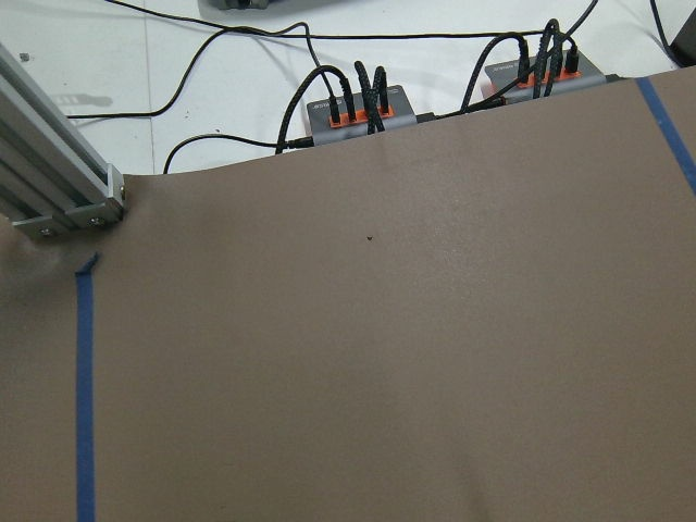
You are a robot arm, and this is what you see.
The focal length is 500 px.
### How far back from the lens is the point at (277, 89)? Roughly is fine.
The point at (277, 89) lies at roughly 51 cm from the camera.

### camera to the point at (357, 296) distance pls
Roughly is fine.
The distance between the camera and the point at (357, 296) comes out to 31 cm.

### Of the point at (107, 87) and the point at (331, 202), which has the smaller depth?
Of the point at (331, 202) and the point at (107, 87), the one nearer the lens is the point at (331, 202).

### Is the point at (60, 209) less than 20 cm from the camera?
No

